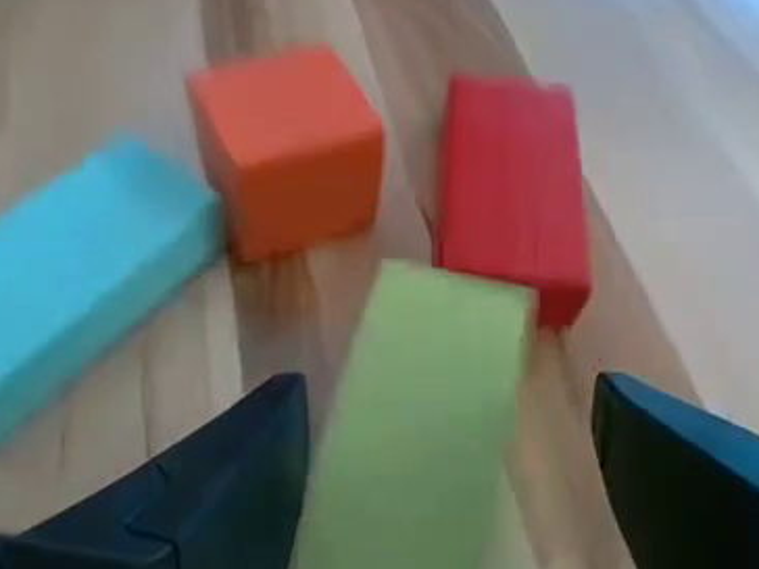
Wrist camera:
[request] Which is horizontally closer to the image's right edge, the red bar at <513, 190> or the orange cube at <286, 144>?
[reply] the red bar
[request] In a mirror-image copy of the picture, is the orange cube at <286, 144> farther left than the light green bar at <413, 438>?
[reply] no
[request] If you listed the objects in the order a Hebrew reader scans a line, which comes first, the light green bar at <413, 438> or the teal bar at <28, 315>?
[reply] the light green bar
